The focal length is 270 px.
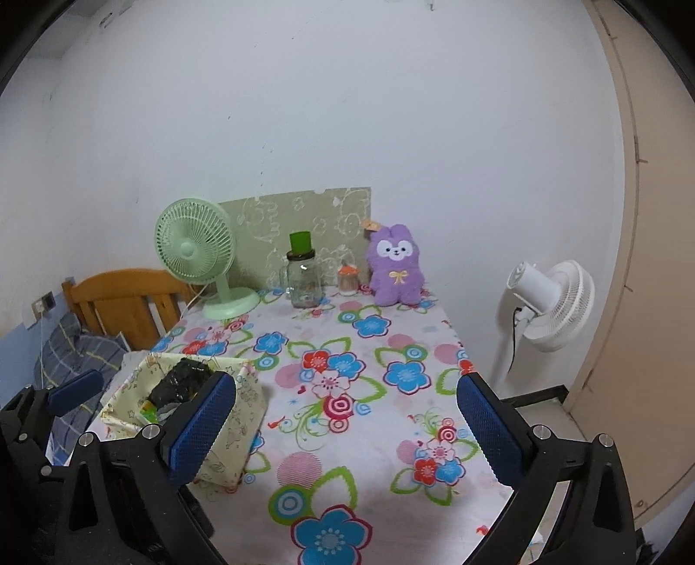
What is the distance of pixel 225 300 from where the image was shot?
0.704 m

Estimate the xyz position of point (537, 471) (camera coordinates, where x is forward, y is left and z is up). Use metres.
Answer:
(0.047, -0.053, -0.048)

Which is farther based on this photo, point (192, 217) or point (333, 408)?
point (192, 217)

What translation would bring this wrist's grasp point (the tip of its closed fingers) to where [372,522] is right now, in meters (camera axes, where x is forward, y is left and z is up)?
(0.087, -0.029, -0.210)

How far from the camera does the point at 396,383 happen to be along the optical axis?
0.421 metres

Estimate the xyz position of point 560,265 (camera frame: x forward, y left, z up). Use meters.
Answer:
(0.632, -0.671, 0.100)

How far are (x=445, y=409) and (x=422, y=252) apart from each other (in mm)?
513

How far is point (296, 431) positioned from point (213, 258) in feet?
1.397

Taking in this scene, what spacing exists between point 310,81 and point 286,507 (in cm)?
89.4

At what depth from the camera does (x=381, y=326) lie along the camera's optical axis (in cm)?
58.5

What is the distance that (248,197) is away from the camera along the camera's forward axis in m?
0.707

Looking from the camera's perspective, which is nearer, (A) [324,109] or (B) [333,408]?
(B) [333,408]

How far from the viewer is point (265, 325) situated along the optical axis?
620 mm

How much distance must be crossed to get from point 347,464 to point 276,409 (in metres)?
0.149

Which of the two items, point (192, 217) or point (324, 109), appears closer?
point (192, 217)

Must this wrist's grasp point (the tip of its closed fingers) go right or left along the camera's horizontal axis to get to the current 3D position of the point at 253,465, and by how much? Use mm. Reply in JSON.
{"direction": "left", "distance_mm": 123}

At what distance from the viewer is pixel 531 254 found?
2.447 feet

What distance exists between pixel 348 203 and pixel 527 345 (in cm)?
90.4

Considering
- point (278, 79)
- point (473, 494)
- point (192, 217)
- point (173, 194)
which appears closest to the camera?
point (473, 494)

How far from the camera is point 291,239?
2.080ft

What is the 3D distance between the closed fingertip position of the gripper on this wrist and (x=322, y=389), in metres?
0.319

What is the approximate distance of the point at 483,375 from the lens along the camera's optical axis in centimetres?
96.7

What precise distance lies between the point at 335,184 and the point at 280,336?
0.428 m

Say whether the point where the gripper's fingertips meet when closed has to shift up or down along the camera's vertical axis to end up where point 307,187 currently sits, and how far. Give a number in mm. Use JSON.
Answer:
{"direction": "up", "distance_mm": 341}

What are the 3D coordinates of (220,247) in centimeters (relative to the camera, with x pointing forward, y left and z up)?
(55.6, 28.3, 11.5)

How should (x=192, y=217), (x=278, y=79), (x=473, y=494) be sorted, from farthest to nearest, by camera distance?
(x=278, y=79) → (x=192, y=217) → (x=473, y=494)

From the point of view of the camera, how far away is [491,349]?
910 millimetres
